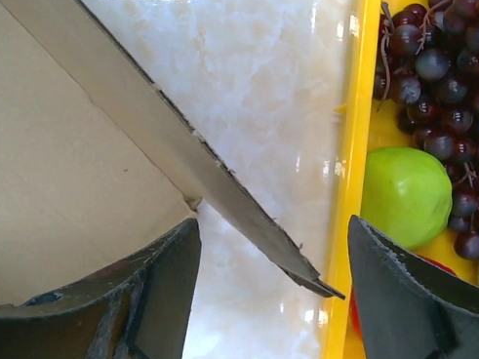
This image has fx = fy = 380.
**Question:** If the robot picked up the yellow tray at 339,340, which way would it have to carry it in the image to reach the green fruit at 406,194, down or up?
**Answer:** up

**Question:** For reaching the yellow tray at 339,340, does the box at 94,171 go up or down in the picture?
**Answer:** down

**Question:** Is the box at 94,171 farther left than the robot hand?
**Answer:** yes

**Question:** Is the end effector positioned to the left of the yellow tray at 339,340?
**Answer:** yes

